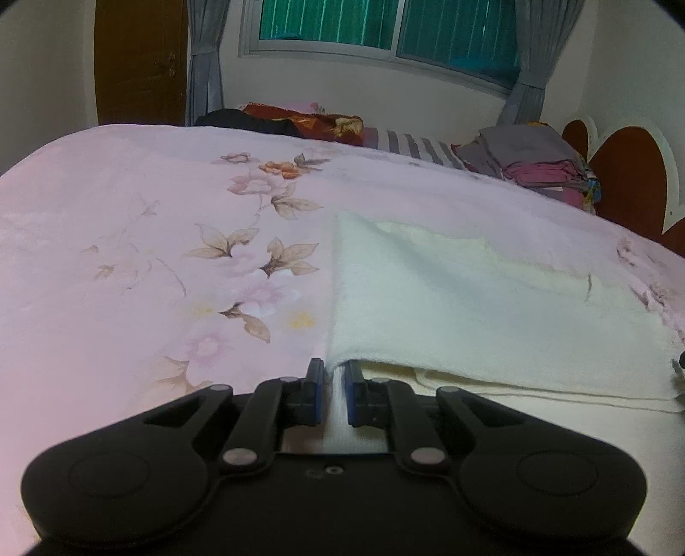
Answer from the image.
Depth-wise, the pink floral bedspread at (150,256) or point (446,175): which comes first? pink floral bedspread at (150,256)
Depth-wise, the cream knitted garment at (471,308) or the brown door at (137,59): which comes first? cream knitted garment
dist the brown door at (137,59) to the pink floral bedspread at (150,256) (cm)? 225.6
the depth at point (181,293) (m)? 0.195
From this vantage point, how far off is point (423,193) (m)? 0.360
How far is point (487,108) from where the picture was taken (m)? 1.532
